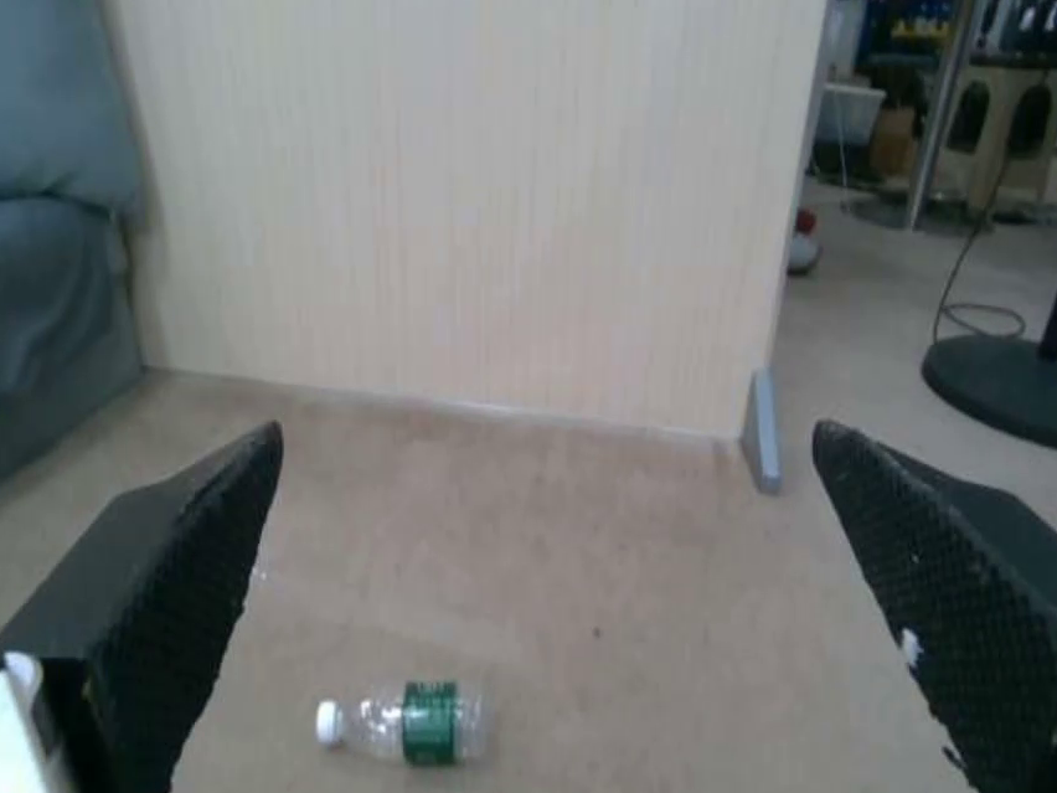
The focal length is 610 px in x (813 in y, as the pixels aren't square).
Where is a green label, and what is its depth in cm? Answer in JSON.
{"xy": [428, 705], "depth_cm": 63.0}
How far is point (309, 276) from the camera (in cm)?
117.5
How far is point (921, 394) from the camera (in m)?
1.32
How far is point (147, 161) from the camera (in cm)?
114.9
